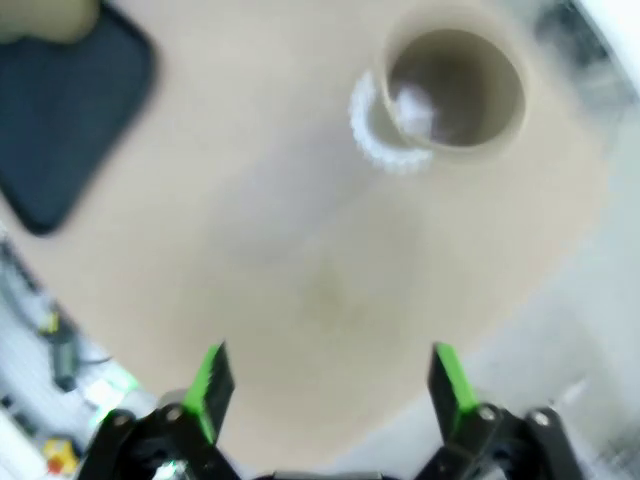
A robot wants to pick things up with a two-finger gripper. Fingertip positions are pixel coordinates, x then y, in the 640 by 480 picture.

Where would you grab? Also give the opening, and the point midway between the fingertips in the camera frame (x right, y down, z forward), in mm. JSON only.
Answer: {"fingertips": [[373, 72], [439, 163]], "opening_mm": 90, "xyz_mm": [67, -107, 266]}

